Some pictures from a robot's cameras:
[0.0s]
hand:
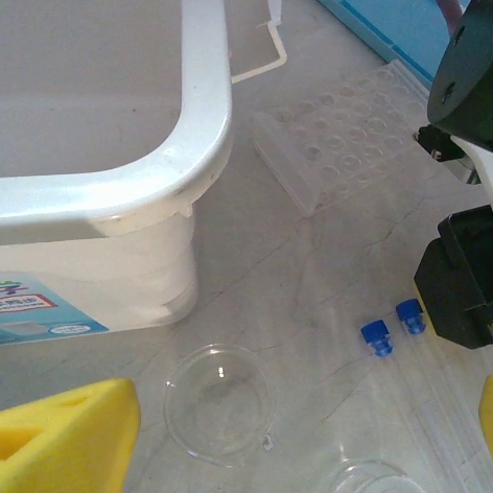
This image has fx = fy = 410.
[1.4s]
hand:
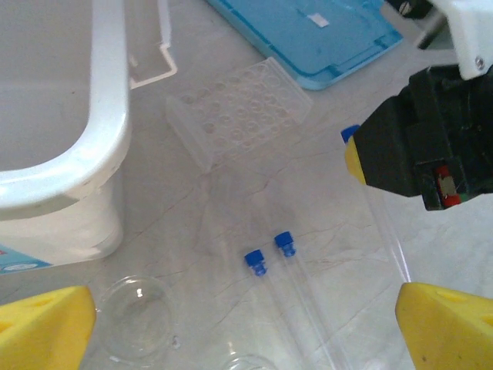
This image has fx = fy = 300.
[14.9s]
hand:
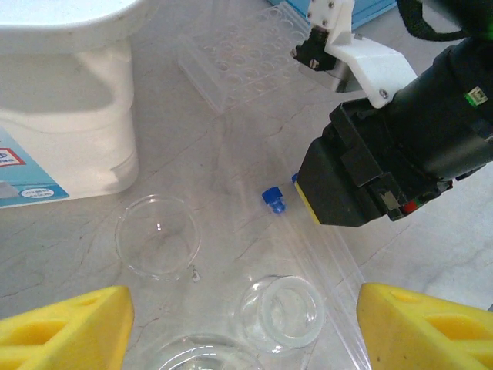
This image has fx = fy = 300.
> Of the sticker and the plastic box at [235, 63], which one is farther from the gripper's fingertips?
the plastic box
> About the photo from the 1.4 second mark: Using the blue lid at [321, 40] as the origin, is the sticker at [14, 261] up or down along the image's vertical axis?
down
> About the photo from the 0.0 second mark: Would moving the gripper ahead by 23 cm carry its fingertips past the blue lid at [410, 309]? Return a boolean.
true
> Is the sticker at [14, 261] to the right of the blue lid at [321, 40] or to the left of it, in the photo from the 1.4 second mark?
left
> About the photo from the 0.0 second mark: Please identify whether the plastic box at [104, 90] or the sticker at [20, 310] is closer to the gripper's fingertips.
the sticker
